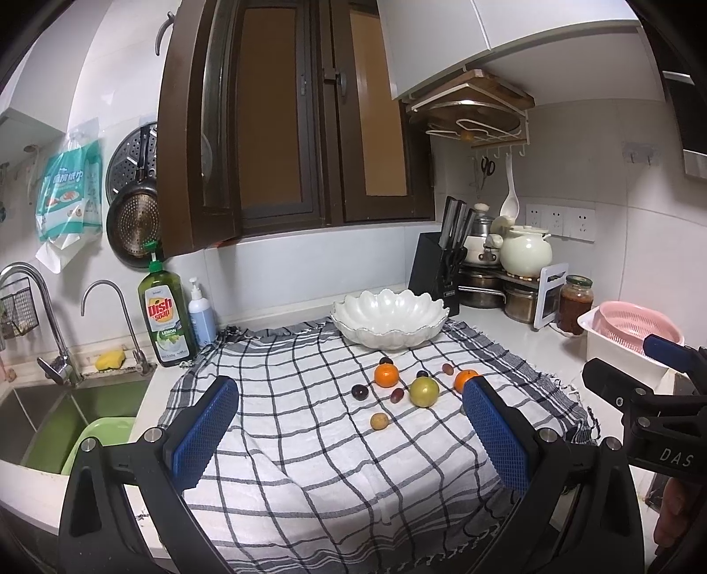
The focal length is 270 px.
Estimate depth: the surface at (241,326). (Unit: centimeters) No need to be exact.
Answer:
About 70 centimeters.
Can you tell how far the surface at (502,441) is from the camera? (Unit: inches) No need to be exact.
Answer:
About 3 inches.
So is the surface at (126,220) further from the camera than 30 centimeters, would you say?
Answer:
Yes.
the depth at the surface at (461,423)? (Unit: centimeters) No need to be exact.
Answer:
About 35 centimeters.
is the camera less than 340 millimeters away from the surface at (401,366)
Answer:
No.
